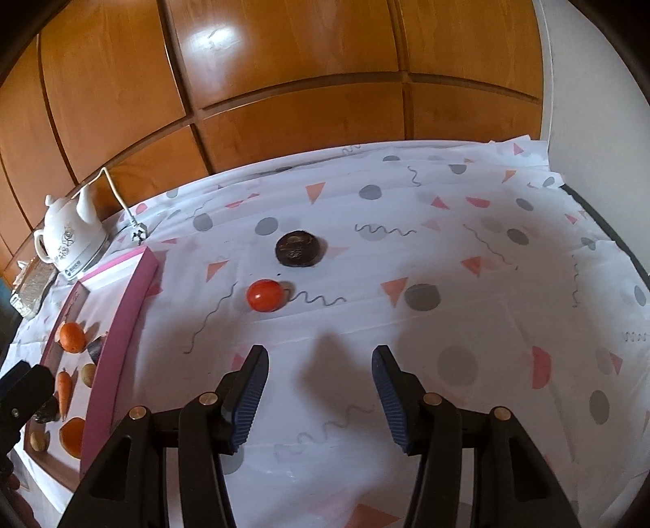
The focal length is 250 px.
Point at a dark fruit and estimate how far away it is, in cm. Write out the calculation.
Location: (299, 248)
Edge pixels: (275, 248), (320, 248)
Apparent size = 320 - 275 = 45 px
True size: about 4.3 cm
Distance from the camera = focal length * true size / apparent size = 250 * 4.3 / 45 = 23.9 cm
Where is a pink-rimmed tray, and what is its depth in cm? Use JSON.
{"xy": [105, 301], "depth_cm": 25.0}
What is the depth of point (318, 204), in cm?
30.8
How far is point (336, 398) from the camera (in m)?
0.146
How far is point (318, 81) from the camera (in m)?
0.317
